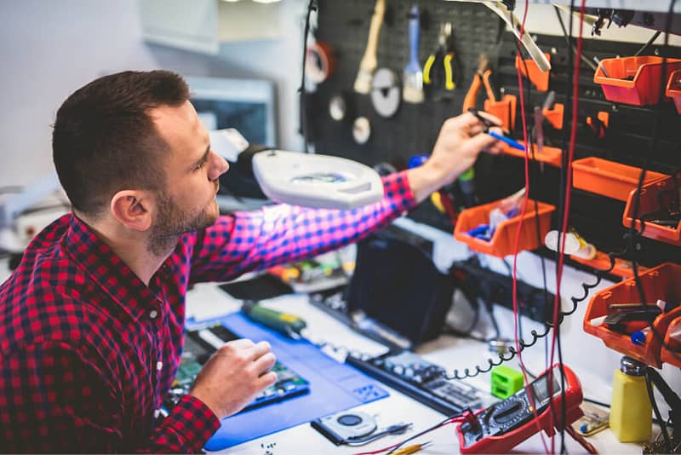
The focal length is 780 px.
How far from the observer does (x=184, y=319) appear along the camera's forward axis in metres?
1.55

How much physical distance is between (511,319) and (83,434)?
3.42ft

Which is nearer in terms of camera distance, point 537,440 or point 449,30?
point 537,440

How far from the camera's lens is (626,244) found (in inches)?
58.7

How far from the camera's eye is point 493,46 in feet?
5.58

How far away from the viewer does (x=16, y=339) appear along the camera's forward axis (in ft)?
3.81

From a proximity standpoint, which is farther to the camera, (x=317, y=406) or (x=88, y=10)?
(x=88, y=10)

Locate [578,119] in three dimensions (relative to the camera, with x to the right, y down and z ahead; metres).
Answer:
(0.48, -0.22, 1.56)

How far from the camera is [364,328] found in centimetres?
188

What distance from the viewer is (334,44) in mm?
2191

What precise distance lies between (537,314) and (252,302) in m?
0.71

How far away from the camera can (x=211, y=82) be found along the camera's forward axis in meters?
2.65

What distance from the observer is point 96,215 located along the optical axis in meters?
1.30

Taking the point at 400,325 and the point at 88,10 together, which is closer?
the point at 400,325

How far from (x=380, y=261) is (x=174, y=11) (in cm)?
108

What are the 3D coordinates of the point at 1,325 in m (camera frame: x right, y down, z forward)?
(-0.52, 0.15, 1.20)

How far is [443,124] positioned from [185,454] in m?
0.89

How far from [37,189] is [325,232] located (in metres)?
1.06

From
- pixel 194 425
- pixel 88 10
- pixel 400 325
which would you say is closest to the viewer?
pixel 194 425

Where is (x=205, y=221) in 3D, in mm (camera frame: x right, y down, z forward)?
(-238, -10, 1381)

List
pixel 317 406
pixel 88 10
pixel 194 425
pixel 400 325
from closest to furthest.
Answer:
1. pixel 194 425
2. pixel 317 406
3. pixel 400 325
4. pixel 88 10

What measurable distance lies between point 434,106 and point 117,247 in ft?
2.90

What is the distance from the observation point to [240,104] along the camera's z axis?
8.64 ft
